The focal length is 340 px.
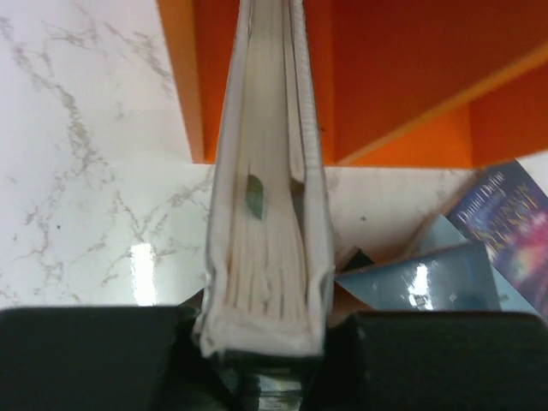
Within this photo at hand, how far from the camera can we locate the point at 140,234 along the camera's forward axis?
33.7 cm

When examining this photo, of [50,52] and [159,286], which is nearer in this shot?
[159,286]

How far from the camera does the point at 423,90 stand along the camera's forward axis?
21.5cm

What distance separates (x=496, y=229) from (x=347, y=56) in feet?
0.88

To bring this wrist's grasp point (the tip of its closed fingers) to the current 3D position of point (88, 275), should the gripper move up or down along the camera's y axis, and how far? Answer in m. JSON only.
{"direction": "down", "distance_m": 0.048}

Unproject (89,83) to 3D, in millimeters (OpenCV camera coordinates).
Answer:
(-195, -127, 341)

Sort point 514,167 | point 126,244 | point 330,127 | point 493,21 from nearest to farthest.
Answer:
point 493,21
point 126,244
point 330,127
point 514,167

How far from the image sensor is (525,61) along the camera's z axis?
14.9cm

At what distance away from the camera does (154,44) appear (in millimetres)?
358

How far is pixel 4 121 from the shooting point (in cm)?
32.2

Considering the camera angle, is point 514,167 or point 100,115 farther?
point 514,167

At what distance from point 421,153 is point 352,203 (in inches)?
4.20

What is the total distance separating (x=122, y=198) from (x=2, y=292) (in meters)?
0.14

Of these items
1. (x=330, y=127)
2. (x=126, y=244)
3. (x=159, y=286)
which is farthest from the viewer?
(x=330, y=127)

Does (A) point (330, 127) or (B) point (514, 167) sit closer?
(A) point (330, 127)

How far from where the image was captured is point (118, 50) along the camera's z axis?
0.35m

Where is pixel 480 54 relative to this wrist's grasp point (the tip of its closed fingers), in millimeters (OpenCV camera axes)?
(104, -96, 19)

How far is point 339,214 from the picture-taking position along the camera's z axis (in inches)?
15.03

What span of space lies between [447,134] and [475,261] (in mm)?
178

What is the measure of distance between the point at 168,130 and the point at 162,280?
0.932ft

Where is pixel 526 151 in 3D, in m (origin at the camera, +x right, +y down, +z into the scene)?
(0.256, -0.057, 0.343)

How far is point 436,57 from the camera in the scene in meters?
0.20

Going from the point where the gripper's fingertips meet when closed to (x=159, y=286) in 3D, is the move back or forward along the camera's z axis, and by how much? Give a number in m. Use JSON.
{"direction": "back", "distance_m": 0.054}

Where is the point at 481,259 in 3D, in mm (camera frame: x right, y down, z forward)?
(185, 48, 303)

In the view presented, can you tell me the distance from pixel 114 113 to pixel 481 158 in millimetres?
419

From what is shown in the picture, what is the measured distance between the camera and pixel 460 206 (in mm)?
391

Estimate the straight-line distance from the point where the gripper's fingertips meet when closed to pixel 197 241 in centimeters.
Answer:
21.6
